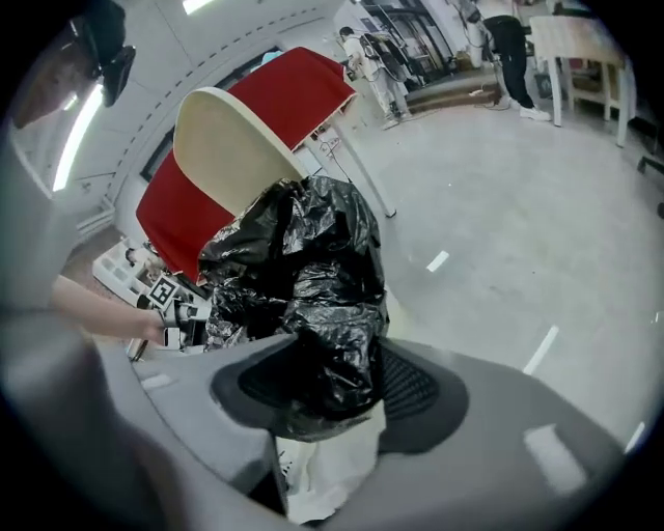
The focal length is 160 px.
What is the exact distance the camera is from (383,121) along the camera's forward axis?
2.335 m

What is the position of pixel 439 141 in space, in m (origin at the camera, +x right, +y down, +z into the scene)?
(0.830, -0.949, 0.915)

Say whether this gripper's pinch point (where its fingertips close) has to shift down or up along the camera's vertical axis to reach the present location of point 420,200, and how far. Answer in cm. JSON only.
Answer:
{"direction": "up", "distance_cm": 35.9}

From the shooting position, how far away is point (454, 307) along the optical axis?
0.376 m

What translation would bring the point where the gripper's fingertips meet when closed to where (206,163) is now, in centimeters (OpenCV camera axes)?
(-37.0, -34.6, 23.8)

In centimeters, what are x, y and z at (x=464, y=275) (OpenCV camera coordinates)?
(40.3, 4.2, 40.4)

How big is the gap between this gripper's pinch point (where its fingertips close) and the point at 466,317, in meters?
0.448

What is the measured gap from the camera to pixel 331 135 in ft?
8.174

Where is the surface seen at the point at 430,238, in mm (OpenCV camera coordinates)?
(374, -93, 553)

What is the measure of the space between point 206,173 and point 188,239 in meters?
0.228

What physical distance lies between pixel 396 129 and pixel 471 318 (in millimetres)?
2408

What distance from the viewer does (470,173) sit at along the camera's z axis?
1.912 ft

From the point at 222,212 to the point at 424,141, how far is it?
1559 mm

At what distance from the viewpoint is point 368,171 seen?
58.6 cm

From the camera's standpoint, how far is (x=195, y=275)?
0.458 metres

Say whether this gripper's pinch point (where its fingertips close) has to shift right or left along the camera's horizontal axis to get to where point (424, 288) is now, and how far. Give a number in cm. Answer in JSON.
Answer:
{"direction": "right", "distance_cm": 30.2}

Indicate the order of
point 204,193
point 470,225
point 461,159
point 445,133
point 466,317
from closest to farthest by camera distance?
1. point 466,317
2. point 204,193
3. point 470,225
4. point 461,159
5. point 445,133

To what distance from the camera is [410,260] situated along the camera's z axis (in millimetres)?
556

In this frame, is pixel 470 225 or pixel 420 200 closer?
pixel 470 225

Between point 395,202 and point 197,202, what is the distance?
0.888 meters

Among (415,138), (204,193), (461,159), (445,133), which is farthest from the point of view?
(415,138)

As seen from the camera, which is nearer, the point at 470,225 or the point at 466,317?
the point at 466,317

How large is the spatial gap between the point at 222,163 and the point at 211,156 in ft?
0.140

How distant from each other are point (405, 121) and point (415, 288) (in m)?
2.584

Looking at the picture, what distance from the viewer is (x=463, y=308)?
14.11 inches

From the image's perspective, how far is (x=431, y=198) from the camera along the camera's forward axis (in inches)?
26.01

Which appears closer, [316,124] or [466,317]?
[466,317]
